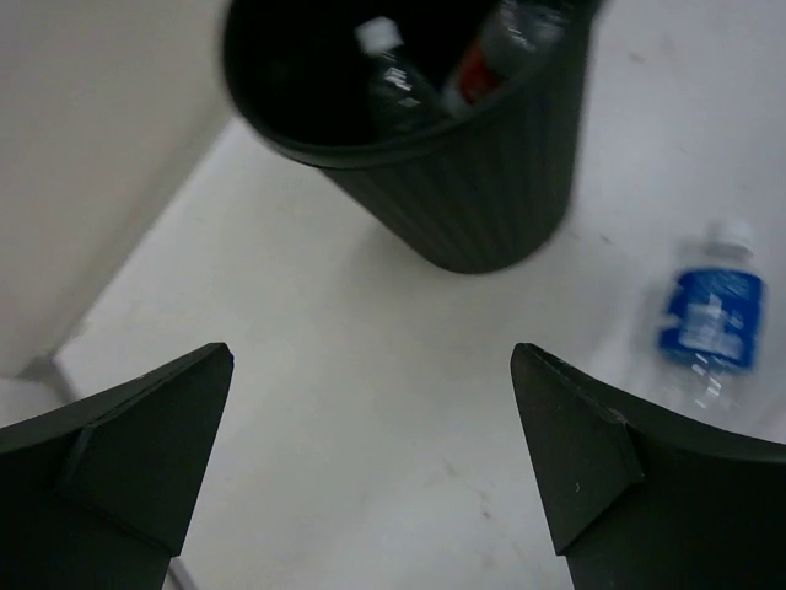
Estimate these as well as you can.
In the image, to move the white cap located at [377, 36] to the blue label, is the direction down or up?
Down.
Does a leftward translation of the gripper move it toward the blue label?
No.
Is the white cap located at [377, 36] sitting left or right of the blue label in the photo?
Left.
